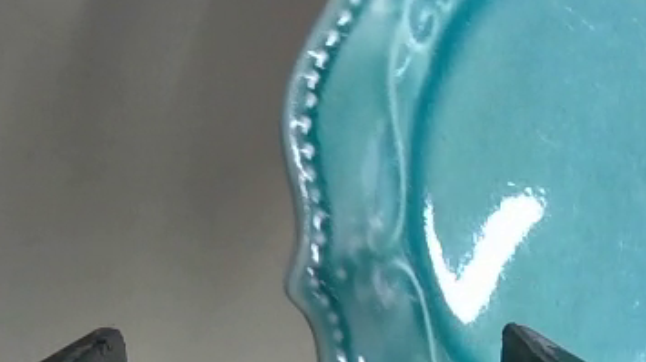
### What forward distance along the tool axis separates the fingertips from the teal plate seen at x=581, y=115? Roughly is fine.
6 centimeters

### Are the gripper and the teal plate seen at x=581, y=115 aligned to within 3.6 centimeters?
no

